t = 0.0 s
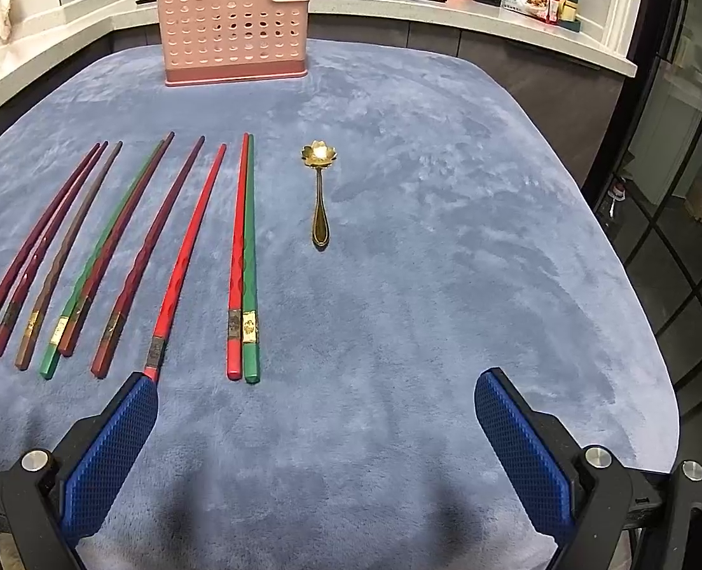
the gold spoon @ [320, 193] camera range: 290 millimetres
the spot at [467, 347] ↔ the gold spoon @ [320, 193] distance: 156 millimetres
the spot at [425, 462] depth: 170 millimetres
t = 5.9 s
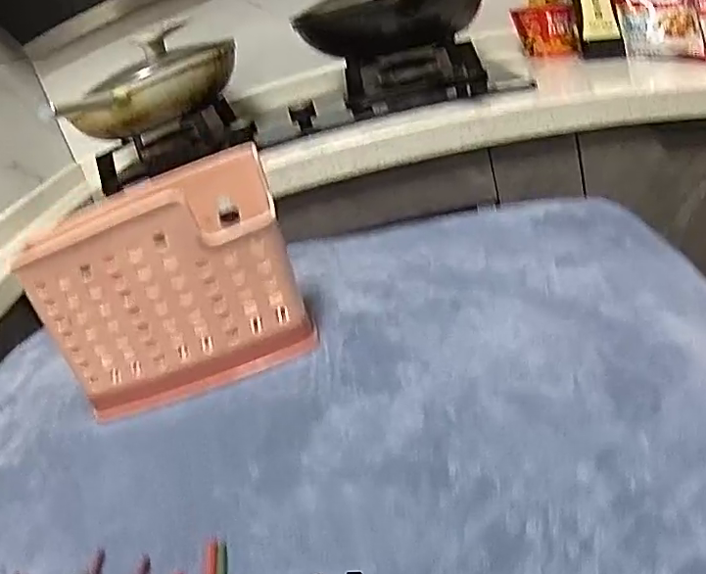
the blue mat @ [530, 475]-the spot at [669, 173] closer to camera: The blue mat @ [530, 475]
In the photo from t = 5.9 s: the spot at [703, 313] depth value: 361 millimetres
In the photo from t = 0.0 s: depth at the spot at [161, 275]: 224 millimetres
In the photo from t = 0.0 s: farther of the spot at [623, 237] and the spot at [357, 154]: The spot at [623, 237]
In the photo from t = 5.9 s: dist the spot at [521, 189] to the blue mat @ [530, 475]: 569 millimetres
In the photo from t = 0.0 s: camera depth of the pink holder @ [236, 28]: 382 millimetres
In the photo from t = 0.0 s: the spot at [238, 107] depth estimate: 380 millimetres
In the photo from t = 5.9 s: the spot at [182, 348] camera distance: 427 millimetres
